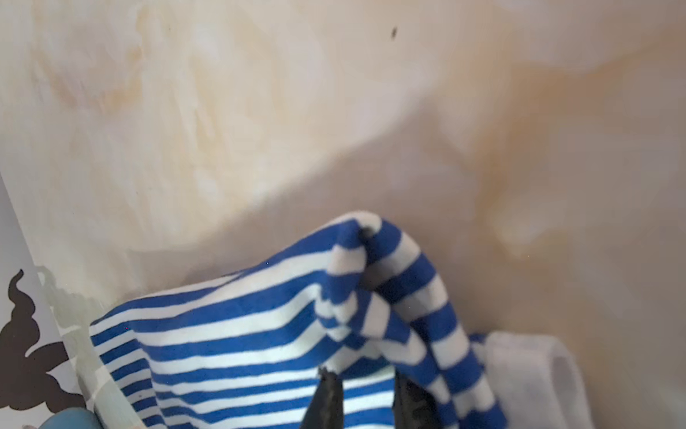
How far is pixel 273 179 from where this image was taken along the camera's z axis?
0.123 metres

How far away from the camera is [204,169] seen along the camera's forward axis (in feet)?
0.492

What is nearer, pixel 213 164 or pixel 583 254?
pixel 583 254

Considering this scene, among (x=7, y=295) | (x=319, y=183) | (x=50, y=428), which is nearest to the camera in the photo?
(x=319, y=183)

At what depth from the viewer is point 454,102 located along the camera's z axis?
0.243 feet

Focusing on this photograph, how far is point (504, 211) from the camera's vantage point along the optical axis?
0.075 meters

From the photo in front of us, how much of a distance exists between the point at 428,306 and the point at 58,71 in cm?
25.3

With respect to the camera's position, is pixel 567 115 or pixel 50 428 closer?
pixel 567 115

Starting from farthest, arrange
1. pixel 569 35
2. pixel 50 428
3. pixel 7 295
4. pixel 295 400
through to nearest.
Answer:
pixel 7 295, pixel 50 428, pixel 295 400, pixel 569 35

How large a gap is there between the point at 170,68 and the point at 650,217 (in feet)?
0.488

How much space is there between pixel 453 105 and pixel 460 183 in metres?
0.015

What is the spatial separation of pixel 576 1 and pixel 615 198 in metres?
0.030

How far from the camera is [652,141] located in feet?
0.181

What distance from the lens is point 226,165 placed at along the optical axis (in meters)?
0.138

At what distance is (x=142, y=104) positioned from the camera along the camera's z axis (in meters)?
0.168

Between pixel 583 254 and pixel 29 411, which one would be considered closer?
pixel 583 254

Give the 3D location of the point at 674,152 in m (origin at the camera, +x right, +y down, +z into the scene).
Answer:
(0.049, -0.009, 0.054)

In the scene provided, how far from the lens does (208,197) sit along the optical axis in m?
0.155

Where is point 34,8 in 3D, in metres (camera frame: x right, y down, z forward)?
(-0.176, -0.111, 0.222)

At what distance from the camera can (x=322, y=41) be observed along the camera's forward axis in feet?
0.298

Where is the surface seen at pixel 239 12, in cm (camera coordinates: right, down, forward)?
(-2.9, -5.4, 10.7)

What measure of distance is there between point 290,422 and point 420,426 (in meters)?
0.075
